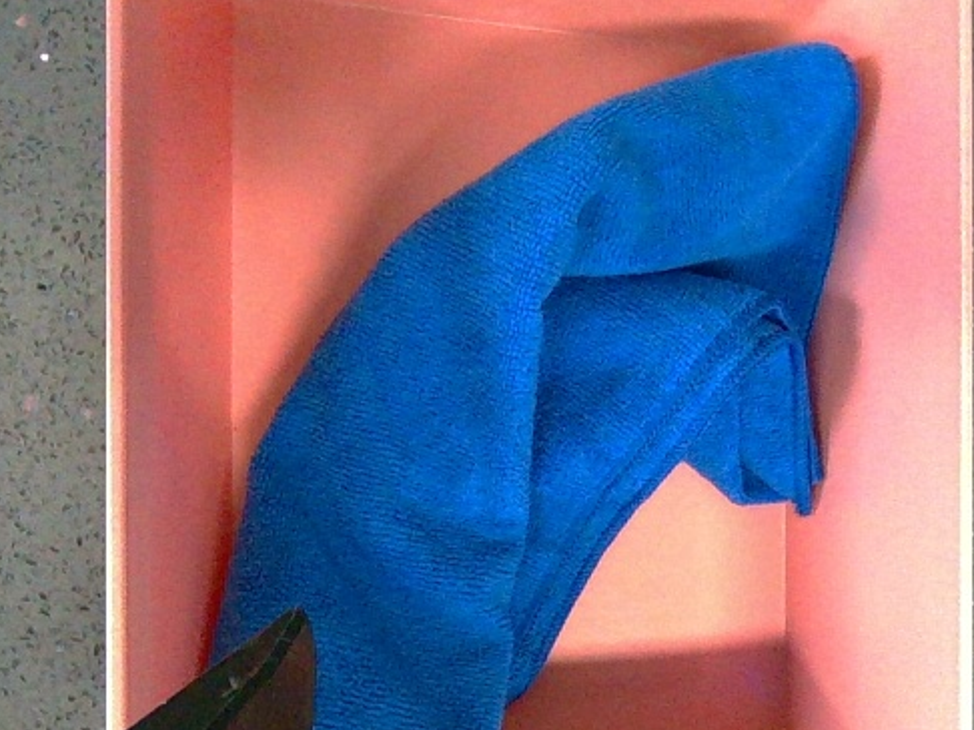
Operator: Would the gripper still be short of the towel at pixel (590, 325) after advancing 110 millimeters in the direction it points?
Robot: yes
